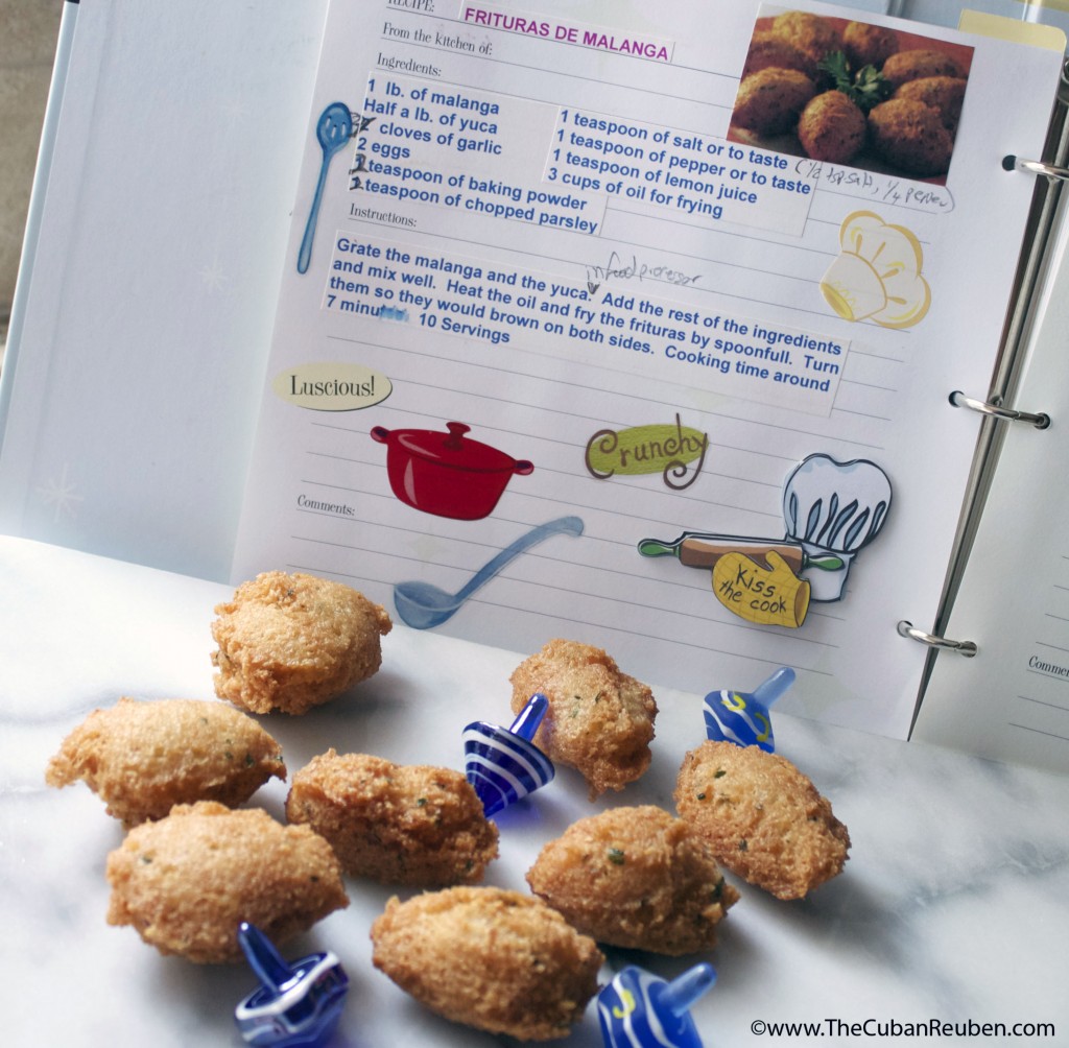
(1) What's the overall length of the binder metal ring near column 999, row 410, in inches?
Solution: 1
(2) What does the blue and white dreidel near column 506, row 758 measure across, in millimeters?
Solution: 24
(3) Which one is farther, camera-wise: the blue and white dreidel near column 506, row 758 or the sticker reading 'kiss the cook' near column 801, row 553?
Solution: sticker reading 'kiss the cook'
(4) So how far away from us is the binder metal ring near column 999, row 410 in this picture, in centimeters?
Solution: 48
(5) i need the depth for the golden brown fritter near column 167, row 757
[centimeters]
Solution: 40
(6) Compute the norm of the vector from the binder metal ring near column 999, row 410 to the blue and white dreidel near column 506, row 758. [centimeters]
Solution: 17
